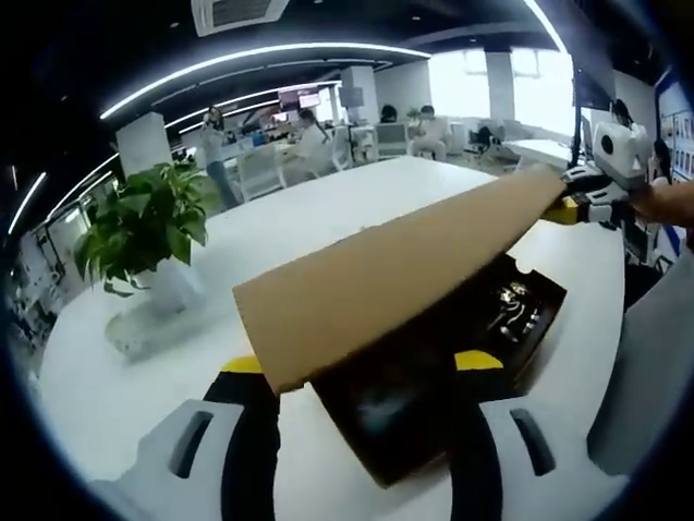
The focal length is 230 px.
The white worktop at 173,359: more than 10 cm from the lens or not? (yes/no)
yes
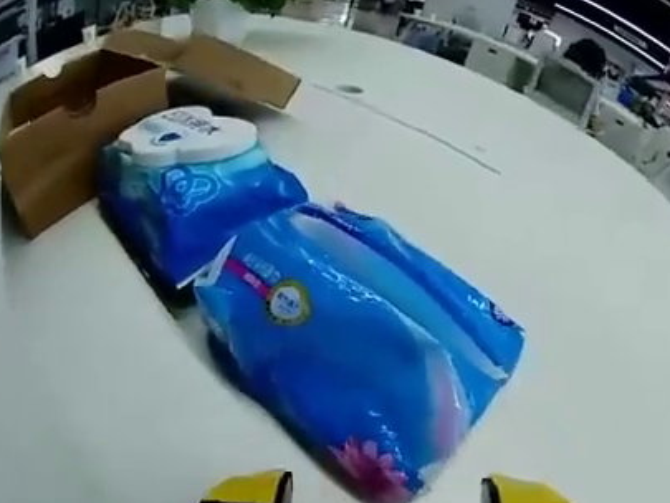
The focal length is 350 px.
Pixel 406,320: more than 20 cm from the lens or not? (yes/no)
no
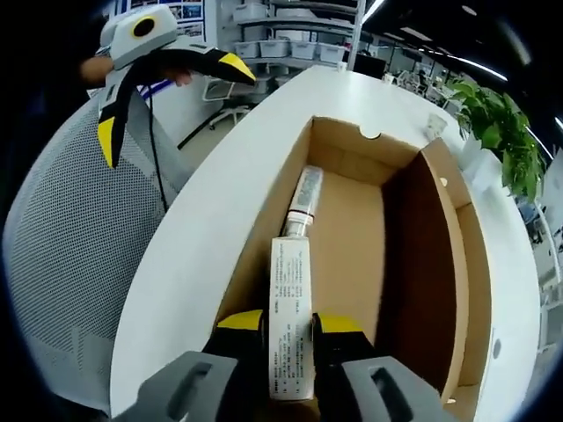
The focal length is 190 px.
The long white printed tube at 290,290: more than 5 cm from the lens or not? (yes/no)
yes
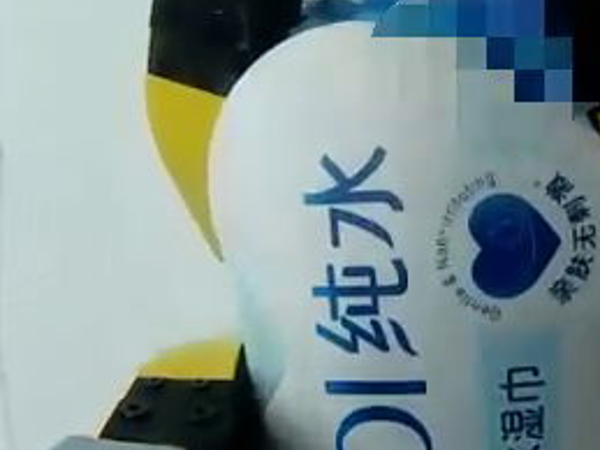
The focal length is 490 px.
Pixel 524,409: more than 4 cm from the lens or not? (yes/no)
yes
